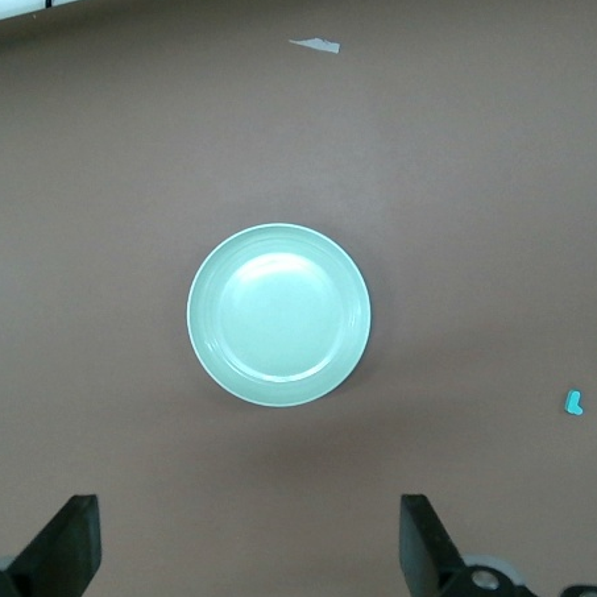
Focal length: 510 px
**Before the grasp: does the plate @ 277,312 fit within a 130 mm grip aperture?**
No

